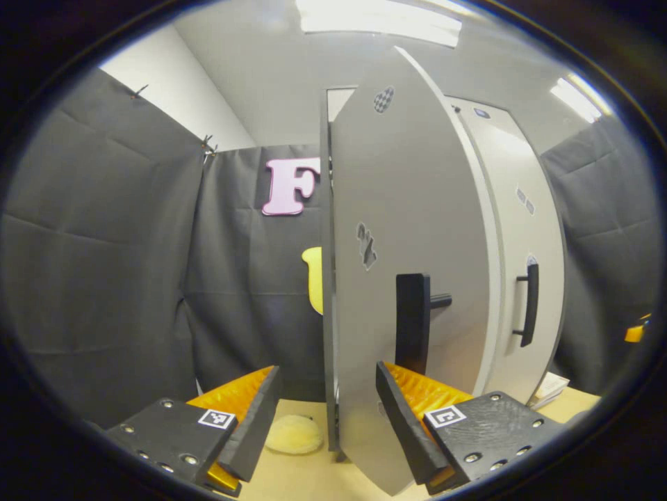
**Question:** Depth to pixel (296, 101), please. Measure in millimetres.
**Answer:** 2139

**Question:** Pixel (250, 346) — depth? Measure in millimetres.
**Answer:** 800

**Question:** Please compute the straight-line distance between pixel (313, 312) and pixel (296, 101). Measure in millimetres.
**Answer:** 2733

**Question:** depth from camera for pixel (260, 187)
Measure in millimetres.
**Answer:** 1003

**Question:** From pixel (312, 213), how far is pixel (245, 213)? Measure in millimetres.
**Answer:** 311

